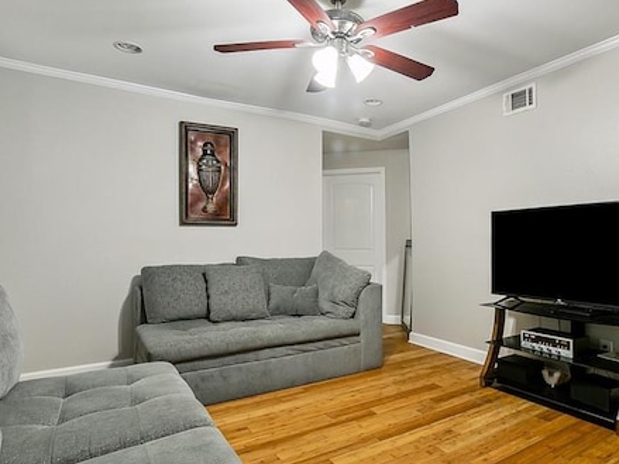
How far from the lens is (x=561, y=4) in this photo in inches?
89.6

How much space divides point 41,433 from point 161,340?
57.8 inches

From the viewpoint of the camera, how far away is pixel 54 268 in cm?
355

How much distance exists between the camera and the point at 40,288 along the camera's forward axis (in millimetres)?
3498

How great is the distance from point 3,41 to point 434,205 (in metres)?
3.71

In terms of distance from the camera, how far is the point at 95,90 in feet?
12.3

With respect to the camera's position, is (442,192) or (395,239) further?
(395,239)

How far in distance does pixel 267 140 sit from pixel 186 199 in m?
1.05

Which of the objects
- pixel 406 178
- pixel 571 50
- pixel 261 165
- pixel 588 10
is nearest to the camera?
pixel 588 10

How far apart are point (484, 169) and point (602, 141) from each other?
3.32ft

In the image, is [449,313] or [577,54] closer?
[577,54]

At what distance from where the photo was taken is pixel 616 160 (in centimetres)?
263

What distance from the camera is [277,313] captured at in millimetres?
3795

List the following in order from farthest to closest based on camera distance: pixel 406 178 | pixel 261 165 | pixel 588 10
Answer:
pixel 406 178
pixel 261 165
pixel 588 10

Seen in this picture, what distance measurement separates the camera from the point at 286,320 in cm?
346

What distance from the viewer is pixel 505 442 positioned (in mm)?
2149

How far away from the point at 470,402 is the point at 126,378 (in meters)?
2.16

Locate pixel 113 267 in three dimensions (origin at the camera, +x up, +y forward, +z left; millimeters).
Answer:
(-317, 3756, 1686)

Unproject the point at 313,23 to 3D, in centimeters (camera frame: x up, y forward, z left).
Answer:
(104, 209, -3)

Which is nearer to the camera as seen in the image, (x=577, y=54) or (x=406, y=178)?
(x=577, y=54)

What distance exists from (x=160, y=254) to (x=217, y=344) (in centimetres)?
137

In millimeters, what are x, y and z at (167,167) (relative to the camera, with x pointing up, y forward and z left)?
(594, 3992, 1300)

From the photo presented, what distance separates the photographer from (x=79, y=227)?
144 inches
